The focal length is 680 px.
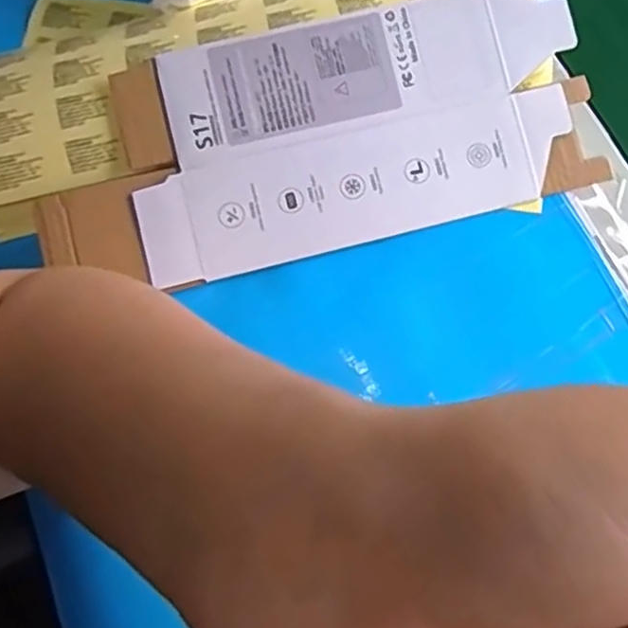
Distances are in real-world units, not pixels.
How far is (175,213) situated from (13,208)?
0.283ft

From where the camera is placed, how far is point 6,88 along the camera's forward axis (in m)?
0.365

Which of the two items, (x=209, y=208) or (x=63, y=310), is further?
(x=209, y=208)

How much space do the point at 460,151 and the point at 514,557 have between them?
269mm

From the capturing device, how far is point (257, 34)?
345mm

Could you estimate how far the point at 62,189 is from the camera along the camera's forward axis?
359 mm

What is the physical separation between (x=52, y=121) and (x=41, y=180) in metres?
0.030

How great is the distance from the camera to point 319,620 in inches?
4.44

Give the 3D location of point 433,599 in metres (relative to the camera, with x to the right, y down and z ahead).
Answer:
(0.018, 0.041, 0.105)

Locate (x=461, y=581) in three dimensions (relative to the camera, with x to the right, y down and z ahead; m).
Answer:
(0.022, 0.038, 0.103)

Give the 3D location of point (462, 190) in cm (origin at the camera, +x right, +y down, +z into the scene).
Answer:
(7.6, -6.4, 33.7)

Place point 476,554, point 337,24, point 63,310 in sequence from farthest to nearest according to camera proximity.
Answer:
1. point 337,24
2. point 63,310
3. point 476,554

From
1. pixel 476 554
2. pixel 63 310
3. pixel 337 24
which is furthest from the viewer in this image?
pixel 337 24

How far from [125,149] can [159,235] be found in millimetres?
50

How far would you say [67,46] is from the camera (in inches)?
14.56

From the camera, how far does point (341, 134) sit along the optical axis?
0.342 meters

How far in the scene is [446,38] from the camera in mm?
335

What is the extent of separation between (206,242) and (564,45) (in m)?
0.209

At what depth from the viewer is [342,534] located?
0.111m

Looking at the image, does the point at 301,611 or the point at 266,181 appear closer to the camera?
the point at 301,611

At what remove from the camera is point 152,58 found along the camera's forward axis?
0.352 metres

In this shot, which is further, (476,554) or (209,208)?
(209,208)

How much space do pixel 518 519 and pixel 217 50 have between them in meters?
0.306
